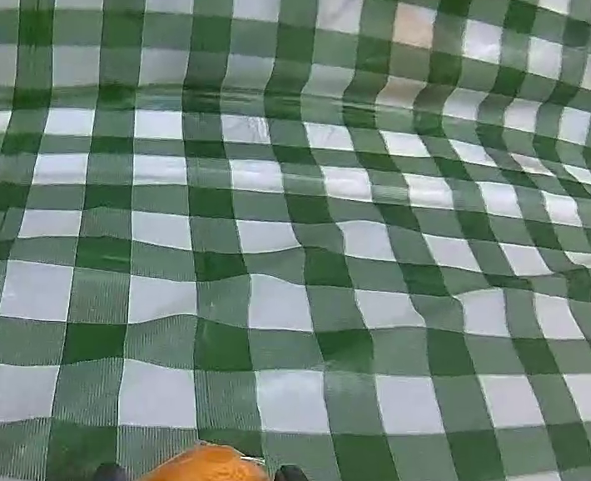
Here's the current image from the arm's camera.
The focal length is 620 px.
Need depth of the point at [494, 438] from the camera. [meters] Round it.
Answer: 0.29 m
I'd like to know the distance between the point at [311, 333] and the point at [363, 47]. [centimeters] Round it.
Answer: 25 cm
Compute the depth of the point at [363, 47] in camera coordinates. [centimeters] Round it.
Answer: 46 cm
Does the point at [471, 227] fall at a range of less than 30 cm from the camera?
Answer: no
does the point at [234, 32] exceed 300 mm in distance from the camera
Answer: yes
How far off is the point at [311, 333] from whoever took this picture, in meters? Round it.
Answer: 0.31 m
